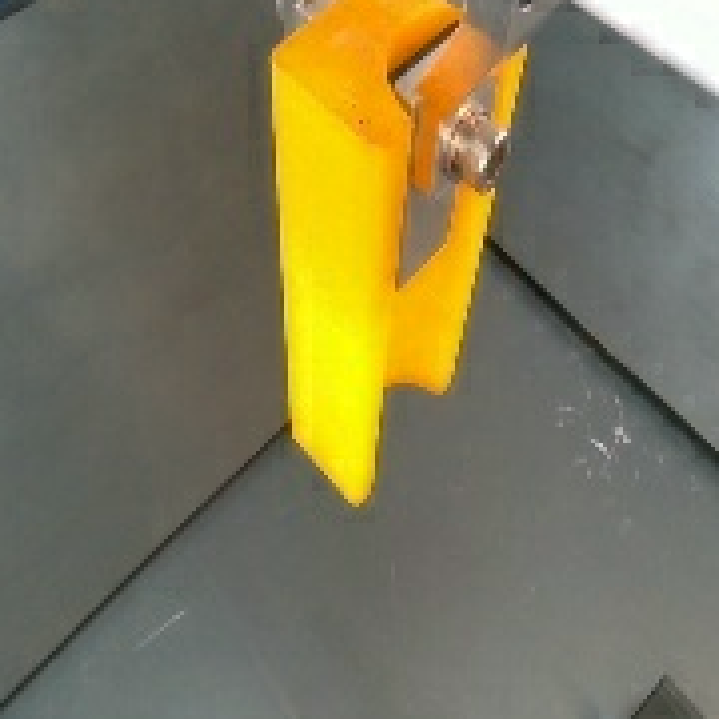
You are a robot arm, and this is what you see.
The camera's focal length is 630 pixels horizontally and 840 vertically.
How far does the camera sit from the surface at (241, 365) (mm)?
352
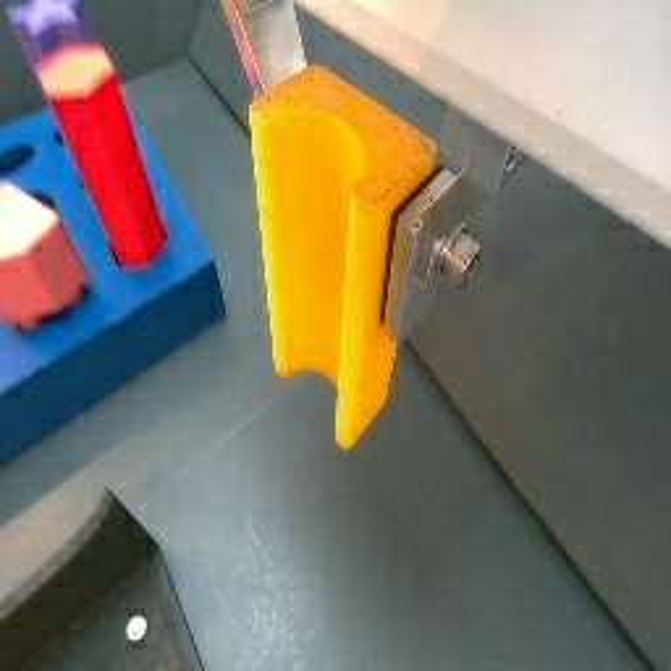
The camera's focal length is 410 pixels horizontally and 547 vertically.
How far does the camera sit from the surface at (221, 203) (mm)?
405
